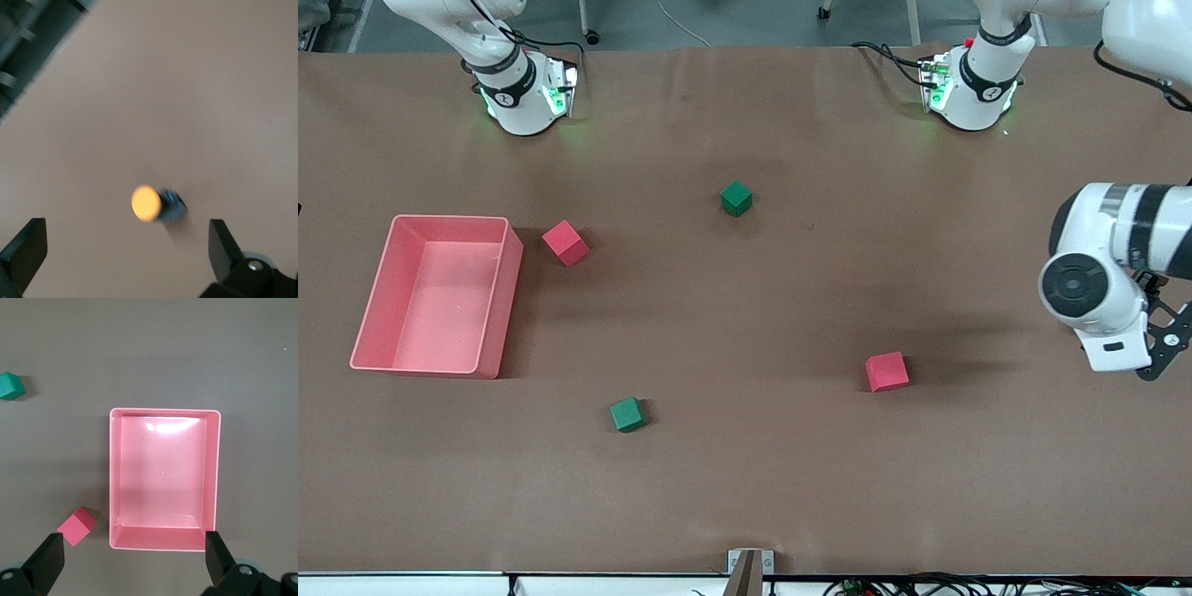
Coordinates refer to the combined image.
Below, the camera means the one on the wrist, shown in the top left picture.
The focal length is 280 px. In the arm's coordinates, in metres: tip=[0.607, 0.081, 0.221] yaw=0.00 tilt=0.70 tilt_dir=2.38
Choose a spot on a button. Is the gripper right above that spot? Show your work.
Button: pixel (157, 205)
Where the gripper would land: (233, 233)
Gap right in the image ≈ -0.063 m
Gap up in the image ≈ 0.034 m
Image right, in the arm's axes = (cos(yaw), sin(yaw)) = (cos(0.00), sin(0.00)) = (1.000, 0.000)
Image up, in the arm's axes = (-sin(yaw), cos(yaw)) = (0.000, 1.000)
Move = gap right * image right + gap up * image up = -0.063 * (1.000, 0.000) + 0.034 * (0.000, 1.000) = (-0.063, 0.034) m
New position = tip + move = (0.607, 0.081) + (-0.063, 0.034) = (0.544, 0.115) m
Distance to move = sqrt((-0.063)^2 + 0.034^2) = 0.072 m
Lined up (within 0.02 m)? 0.072 >= 0.02, so no
